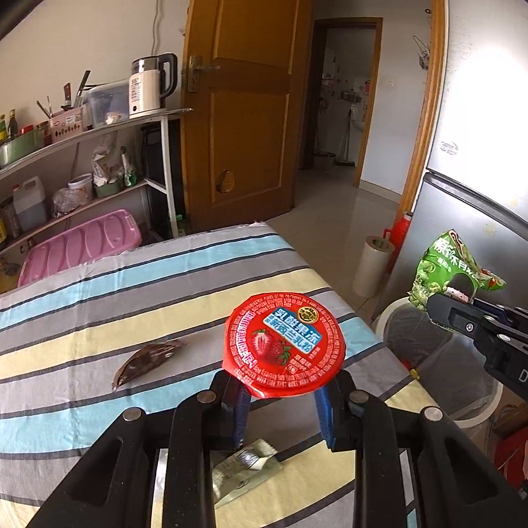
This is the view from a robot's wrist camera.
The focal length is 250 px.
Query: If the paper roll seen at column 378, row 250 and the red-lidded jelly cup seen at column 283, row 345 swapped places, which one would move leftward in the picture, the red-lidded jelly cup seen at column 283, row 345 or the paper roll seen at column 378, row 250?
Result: the paper roll
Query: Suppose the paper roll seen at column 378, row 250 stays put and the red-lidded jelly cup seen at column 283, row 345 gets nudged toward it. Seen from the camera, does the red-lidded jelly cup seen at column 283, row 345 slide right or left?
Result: right
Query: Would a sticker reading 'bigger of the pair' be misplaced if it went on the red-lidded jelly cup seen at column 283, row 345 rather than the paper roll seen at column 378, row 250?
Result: yes
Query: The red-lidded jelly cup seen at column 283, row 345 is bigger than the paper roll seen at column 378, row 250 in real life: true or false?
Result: false
